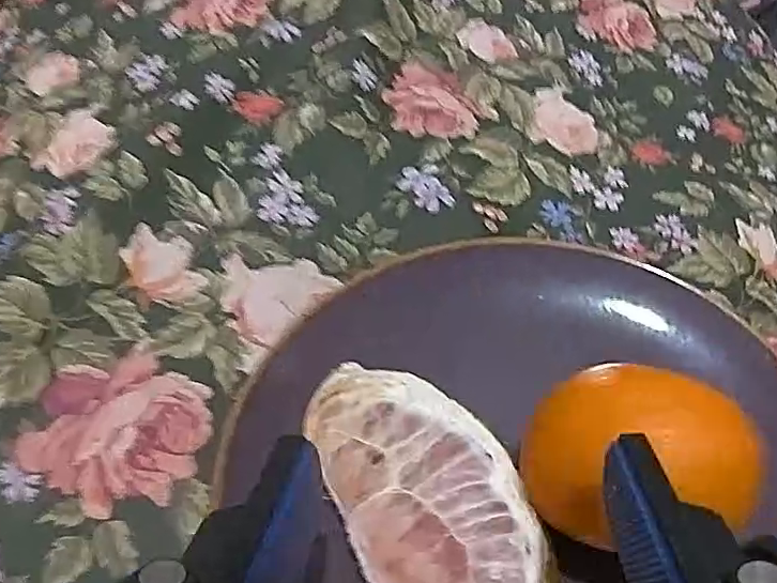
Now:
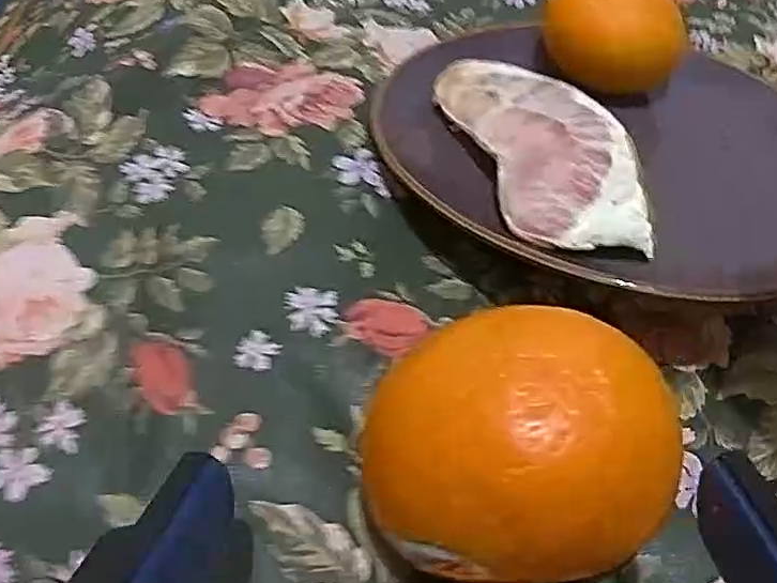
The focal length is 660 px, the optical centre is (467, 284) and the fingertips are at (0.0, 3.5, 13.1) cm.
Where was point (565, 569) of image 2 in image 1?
out of view
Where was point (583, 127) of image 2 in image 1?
[489, 560]
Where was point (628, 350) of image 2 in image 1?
out of view
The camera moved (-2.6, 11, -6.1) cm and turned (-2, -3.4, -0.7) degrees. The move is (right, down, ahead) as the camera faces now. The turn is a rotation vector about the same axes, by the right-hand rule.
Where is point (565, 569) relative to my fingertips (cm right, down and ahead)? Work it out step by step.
Match in image 1: out of view, so can't triangulate
Depth ≈ 11.5 cm
Right of the camera ≈ 1.8 cm
Down from the camera ≈ 5.4 cm
Offset = (right, down, depth) - fingertips = (1.8, 5.4, 11.5) - (0.0, 3.5, 13.1) = (1.8, 1.9, -1.6) cm
Would the fingertips close on that exact spot? maybe
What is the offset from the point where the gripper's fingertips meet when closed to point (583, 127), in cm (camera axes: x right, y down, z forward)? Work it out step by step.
Match in image 1: (489, 560)
Lens distortion: large, but it mostly cancels out here
With the camera's turn undone = (489, 560) rotated by (2, 3.4, 0.7) degrees = (525, 535)
Shift in y = 535 - 127 = 408 px
Pixels from centre = 535 - 284 = 251 px
Depth = (focal length × move down - pixels from centre × move ahead) / shift = (660 × 11 - 251 × (-6.1)) / 408 = (7260 - (-1531.1)) / 408 = 8791.1 / 408 = 21.5 cm
Right of the camera = (x - centre x) × depth / focal length = (583 - 467) × 21.5 / 660 = 3.8 cm
Down from the camera = (y - centre y) × depth / focal length = (127 - 284) × 21.5 / 660 = -5.1 cm
Offset = (right, down, depth) - fingertips = (3.8, -5.1, 21.5) - (0.0, 3.5, 13.1) = (3.8, -8.6, 8.4) cm
Would the fingertips close on that exact spot? no
